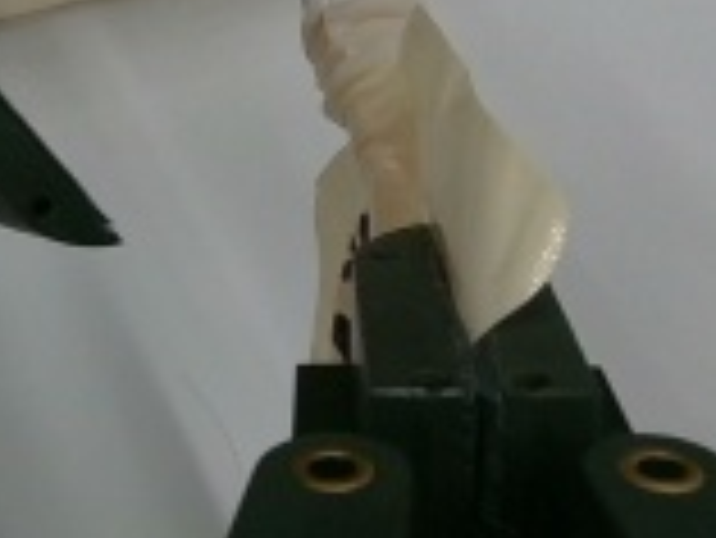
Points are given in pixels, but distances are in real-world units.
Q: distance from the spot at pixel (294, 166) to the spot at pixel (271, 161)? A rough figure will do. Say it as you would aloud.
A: seven millimetres
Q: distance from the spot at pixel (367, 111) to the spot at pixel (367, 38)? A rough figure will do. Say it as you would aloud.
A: eleven millimetres
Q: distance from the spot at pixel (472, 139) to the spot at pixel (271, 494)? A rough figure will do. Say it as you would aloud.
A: sixty millimetres
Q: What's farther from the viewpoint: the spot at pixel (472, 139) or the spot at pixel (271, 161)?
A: the spot at pixel (271, 161)
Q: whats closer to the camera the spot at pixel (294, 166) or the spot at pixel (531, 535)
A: the spot at pixel (531, 535)
